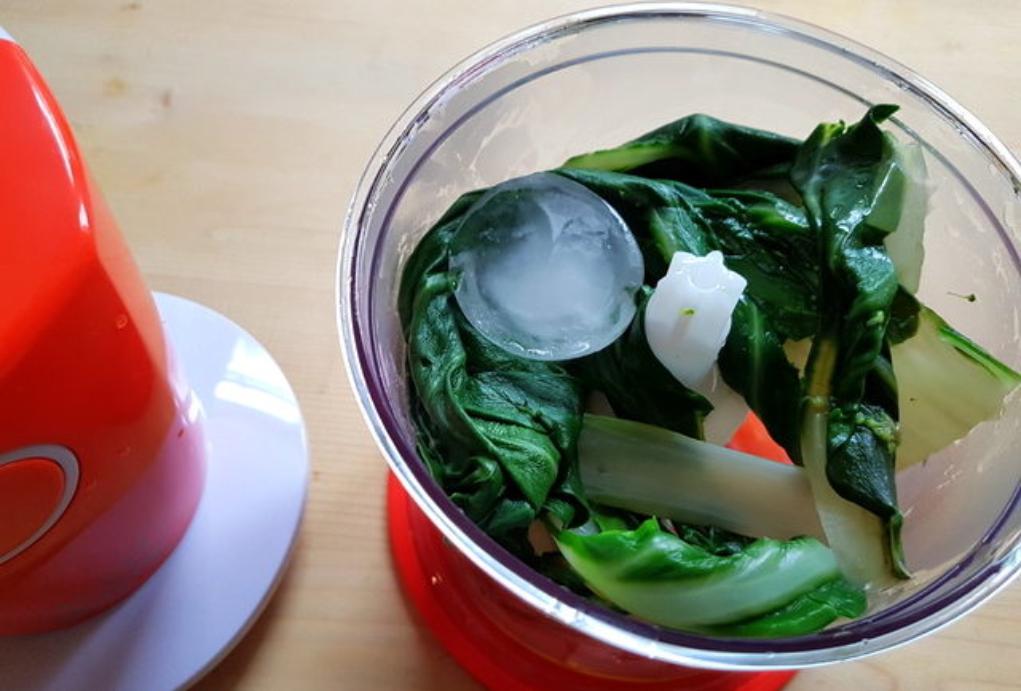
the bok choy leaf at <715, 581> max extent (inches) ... 2.5
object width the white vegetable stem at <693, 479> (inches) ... 0.7
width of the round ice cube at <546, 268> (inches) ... 1.7
